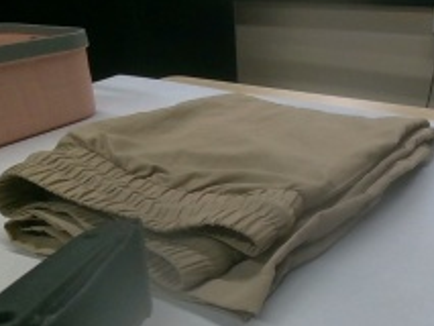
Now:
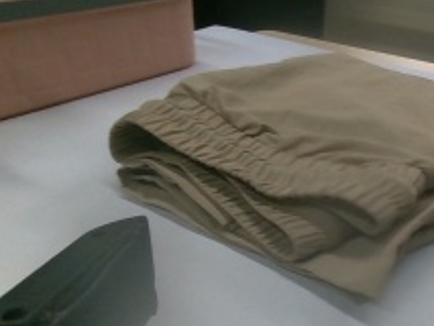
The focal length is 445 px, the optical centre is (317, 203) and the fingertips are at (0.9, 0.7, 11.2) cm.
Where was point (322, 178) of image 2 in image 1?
[206, 209]
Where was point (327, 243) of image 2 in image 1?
[212, 269]
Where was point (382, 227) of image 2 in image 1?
[261, 248]
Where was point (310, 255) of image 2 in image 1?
[198, 282]
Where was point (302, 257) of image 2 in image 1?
[190, 285]
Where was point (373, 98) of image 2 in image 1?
[264, 132]
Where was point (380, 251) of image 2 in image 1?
[260, 270]
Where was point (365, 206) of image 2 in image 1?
[243, 230]
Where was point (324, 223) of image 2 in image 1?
[211, 250]
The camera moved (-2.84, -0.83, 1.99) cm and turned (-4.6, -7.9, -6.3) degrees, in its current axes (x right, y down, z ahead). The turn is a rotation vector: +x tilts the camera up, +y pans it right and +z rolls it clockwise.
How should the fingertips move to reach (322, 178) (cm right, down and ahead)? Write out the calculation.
In image 1: (206, 209)
Lens distortion: small
Without the rotation = (206, 209) rotated by (4.6, 7.9, 6.3) degrees = (271, 165)
Shift in x = 271 - 322 = -51 px
Pixels from centre = 271 - 317 = -46 px
Depth = (focal length * move right - pixels from centre * move ahead) / shift = (445 * (-2.84) - (-46) * 1.99) / (-51) = (-1263.8 - (-91.54)) / (-51) = -1172.26 / (-51) = 23.0 cm
Right of the camera = (x - centre x) * depth / focal length = (322 - 317) * 23.0 / 445 = 0.3 cm
Down from the camera = (y - centre y) * depth / focal length = (178 - 203) * 23.0 / 445 = -1.3 cm
From the fingertips = (right, down, depth) - fingertips = (0.3, -1.3, 23.0) - (0.9, 0.7, 11.2) = (-0.6, -2.0, 11.8) cm
Between the fingers? no
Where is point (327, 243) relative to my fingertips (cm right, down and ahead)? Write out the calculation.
In image 1: (212, 269)
Lens distortion: small
Without the rotation = (212, 269) rotated by (4.6, 7.9, 6.3) degrees = (271, 224)
Shift in x = 271 - 327 = -56 px
Pixels from centre = 271 - 317 = -46 px
Depth = (focal length * move right - pixels from centre * move ahead) / shift = (445 * (-2.84) - (-46) * 1.99) / (-56) = (-1263.8 - (-91.54)) / (-56) = -1172.26 / (-56) = 20.9 cm
Right of the camera = (x - centre x) * depth / focal length = (327 - 317) * 20.9 / 445 = 0.5 cm
Down from the camera = (y - centre y) * depth / focal length = (243 - 203) * 20.9 / 445 = 1.9 cm
From the fingertips = (right, down, depth) - fingertips = (0.5, 1.9, 20.9) - (0.9, 0.7, 11.2) = (-0.4, 1.2, 9.7) cm
Between the fingers? no
